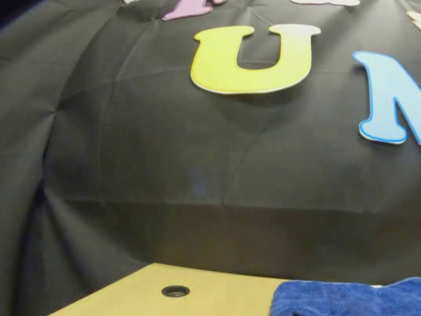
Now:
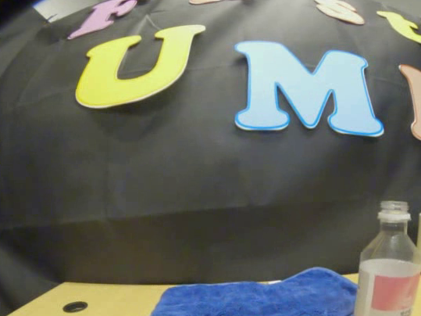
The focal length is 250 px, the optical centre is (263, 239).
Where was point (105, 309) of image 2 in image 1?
[212, 296]
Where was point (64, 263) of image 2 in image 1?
[156, 244]
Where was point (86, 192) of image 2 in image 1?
[199, 177]
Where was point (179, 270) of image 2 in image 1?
[283, 265]
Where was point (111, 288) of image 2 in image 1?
[211, 275]
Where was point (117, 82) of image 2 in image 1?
[238, 70]
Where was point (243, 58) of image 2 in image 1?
[361, 67]
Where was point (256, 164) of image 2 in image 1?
[376, 173]
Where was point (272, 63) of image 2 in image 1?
[389, 77]
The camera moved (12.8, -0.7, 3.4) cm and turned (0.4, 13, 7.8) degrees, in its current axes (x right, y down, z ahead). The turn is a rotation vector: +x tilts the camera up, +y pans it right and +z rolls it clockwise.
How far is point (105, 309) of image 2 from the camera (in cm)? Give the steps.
In image 1: (212, 296)
Lens distortion: too large to triangulate
Depth by eye ≈ 41.4 cm
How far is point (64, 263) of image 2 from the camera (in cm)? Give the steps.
In image 1: (156, 244)
Lens distortion: too large to triangulate
Depth by eye ≈ 50.7 cm
